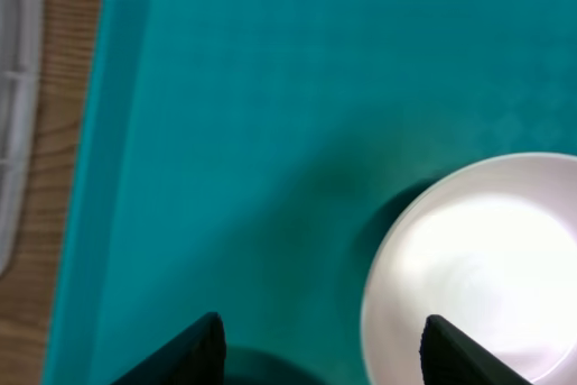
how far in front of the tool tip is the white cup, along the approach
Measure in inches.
2.8 inches along the approach axis.

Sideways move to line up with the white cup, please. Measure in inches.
3.8 inches to the right, approximately.

